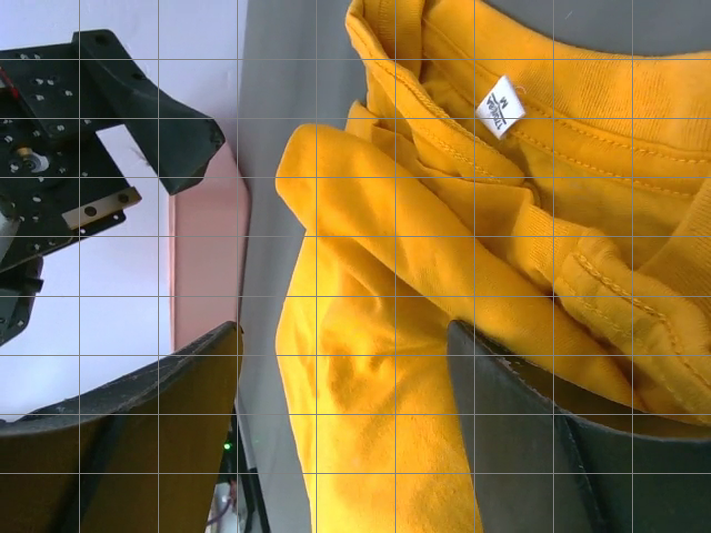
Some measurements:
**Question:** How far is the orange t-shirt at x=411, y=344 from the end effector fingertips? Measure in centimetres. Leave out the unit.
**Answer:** 2.4

